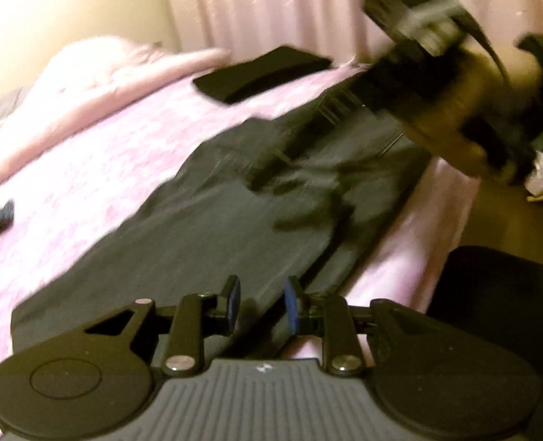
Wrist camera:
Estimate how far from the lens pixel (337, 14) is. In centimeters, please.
About 80.9cm.
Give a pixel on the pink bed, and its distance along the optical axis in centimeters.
(117, 130), 62.1cm
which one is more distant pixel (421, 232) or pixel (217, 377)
Pixel (421, 232).
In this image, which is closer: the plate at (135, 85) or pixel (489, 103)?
No plate in view.
